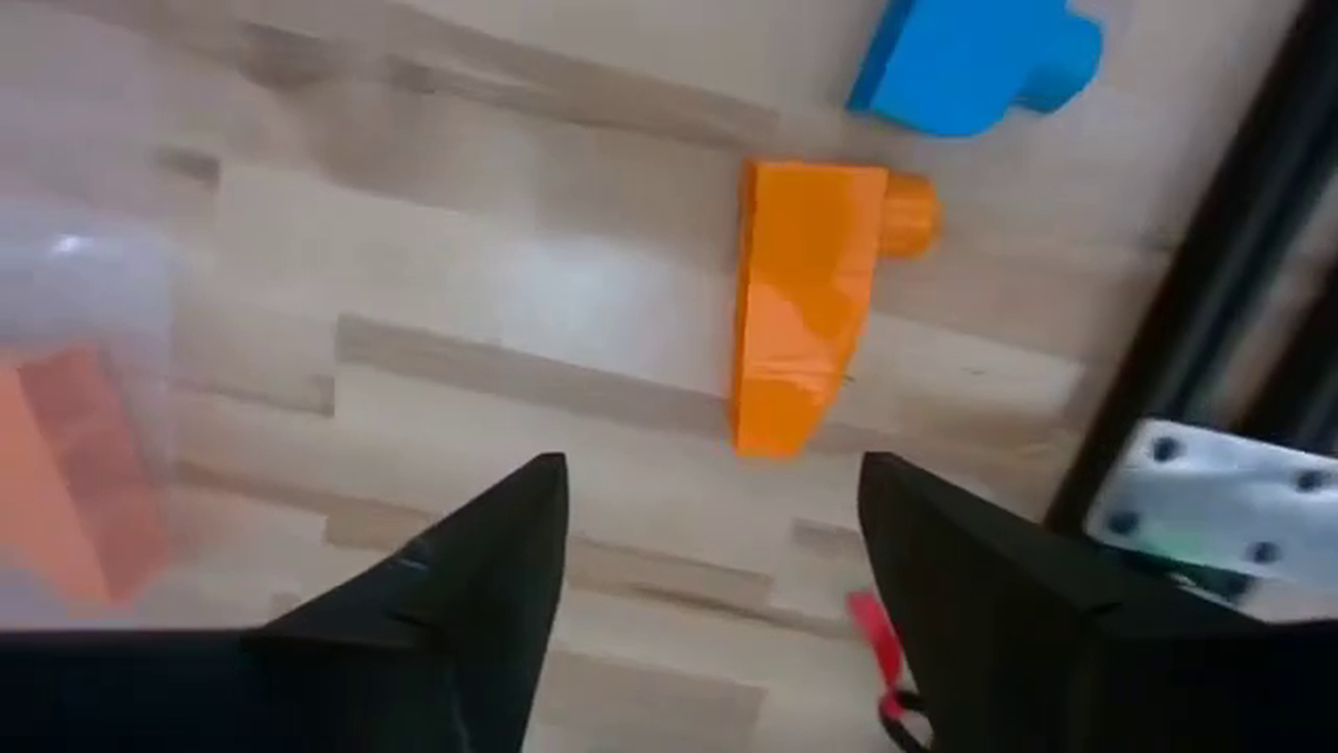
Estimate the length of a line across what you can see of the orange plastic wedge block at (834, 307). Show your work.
Physical size ≈ 7.7 cm
Endpoints: (830, 406), (842, 164)
Size in the image = sqrt((842 - 830)^2 + (406 - 164)^2) = 242 px
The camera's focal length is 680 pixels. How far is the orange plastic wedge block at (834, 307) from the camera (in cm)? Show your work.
Depth = focal length * physical size / size in the image = 680 * 7.7 / 242 = 21.6 cm
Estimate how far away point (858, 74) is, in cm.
22.0
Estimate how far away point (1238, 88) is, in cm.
22.0
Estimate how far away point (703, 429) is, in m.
0.26
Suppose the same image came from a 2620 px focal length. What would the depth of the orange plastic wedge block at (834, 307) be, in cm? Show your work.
Depth = focal length * physical size / size in the image = 2620 * 7.7 / 242 = 83.4 cm
